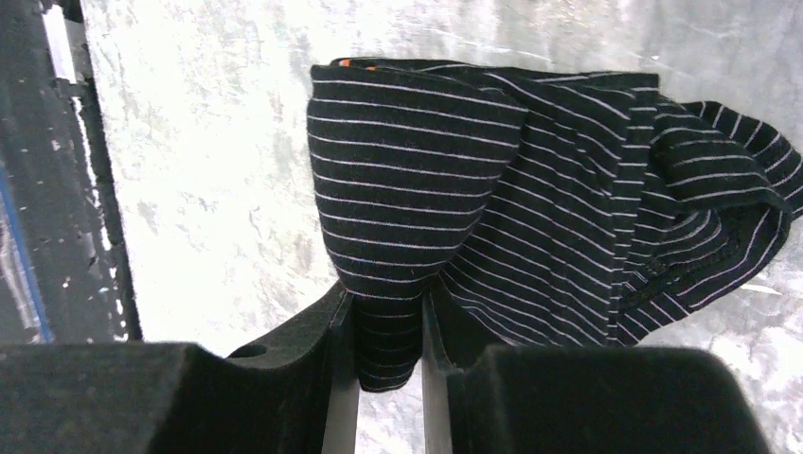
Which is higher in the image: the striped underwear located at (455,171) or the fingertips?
the striped underwear located at (455,171)
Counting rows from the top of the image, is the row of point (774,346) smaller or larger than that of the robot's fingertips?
larger
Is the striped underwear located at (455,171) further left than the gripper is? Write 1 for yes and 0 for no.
0
